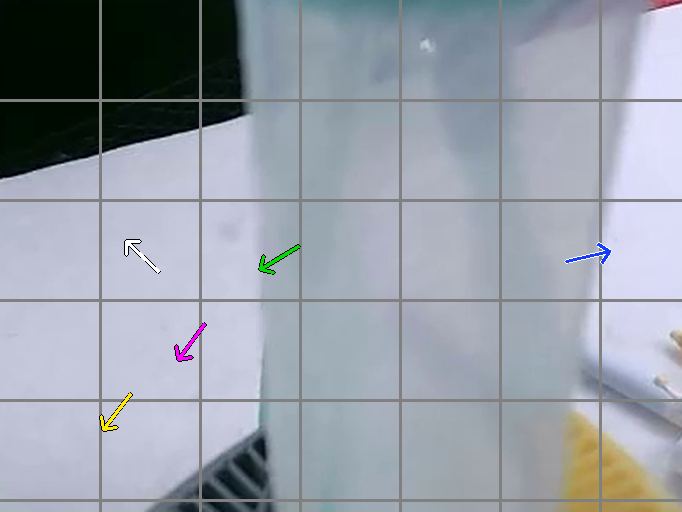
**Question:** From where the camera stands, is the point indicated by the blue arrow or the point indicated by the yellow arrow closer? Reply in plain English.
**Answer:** Of the point indicated by the yellow arrow and the point indicated by the blue arrow, the one nearer the lens is the point indicated by the yellow arrow.

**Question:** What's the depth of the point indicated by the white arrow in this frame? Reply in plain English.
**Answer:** From the lens, the point indicated by the white arrow is about 401 millimetres away.

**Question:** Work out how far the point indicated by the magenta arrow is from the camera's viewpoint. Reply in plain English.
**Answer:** From where the picture was taken, the point indicated by the magenta arrow is about 338 millimetres away.

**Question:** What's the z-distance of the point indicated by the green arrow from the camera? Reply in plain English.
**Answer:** Along the camera's viewing axis, the point indicated by the green arrow is 380 millimetres out.

